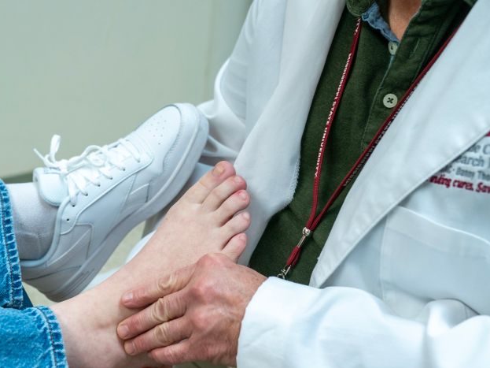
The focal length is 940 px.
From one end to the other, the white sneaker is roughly 26.0 cm.
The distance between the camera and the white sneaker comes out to 100.0 cm.
